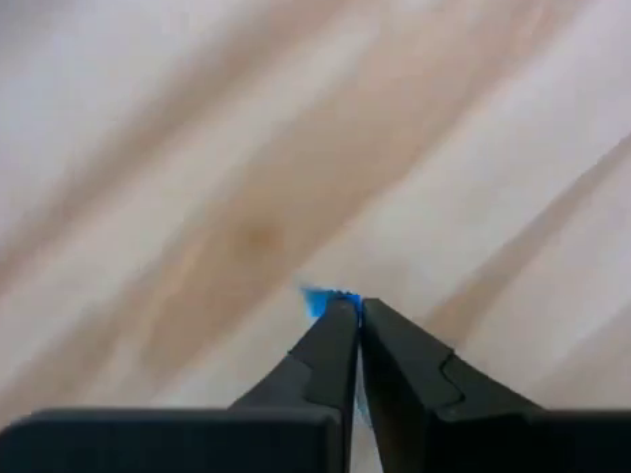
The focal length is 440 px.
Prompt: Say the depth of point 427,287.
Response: 15.8 cm

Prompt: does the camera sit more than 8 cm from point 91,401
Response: yes

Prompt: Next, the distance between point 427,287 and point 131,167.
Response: 11.6 cm

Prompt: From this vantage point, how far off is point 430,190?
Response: 15.5 cm

